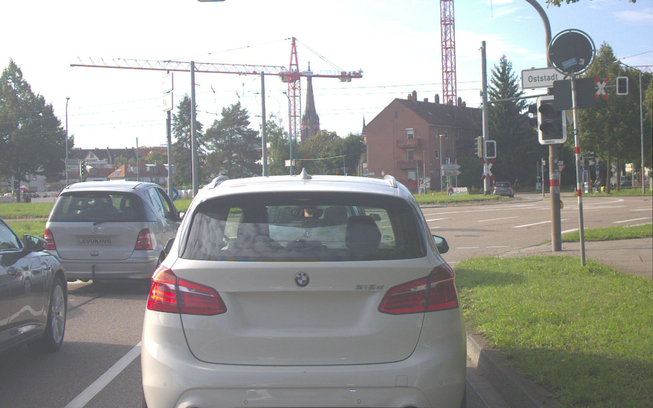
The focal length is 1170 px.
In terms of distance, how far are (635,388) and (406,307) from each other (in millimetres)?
2343

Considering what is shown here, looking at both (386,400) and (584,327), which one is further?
(584,327)

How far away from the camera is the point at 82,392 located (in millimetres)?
8610

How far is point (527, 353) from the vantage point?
931cm

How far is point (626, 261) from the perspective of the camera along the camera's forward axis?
19.4 metres

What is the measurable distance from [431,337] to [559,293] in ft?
26.0

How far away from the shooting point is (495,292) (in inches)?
548

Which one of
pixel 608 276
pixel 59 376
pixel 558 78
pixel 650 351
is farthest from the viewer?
pixel 558 78

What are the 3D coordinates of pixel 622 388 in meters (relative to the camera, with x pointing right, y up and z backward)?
(1.93, -1.21, -7.55)

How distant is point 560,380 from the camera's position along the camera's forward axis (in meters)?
7.78

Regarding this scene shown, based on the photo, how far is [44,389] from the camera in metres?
8.75

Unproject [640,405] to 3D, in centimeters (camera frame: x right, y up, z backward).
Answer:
(179, -115, -659)

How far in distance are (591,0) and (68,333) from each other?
5.47 m

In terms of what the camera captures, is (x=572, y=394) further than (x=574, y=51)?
No

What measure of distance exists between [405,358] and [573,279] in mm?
10370

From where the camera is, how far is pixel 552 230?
32.8 metres

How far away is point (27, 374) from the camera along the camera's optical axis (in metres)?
9.47

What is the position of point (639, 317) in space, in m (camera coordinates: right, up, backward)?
(3.03, -1.12, -11.19)

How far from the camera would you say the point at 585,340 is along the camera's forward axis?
32.3 ft

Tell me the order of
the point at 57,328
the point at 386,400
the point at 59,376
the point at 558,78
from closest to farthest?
the point at 386,400 < the point at 59,376 < the point at 57,328 < the point at 558,78

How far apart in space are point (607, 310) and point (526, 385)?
411cm

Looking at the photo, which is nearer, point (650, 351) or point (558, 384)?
point (558, 384)

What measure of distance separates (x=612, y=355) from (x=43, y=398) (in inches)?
167
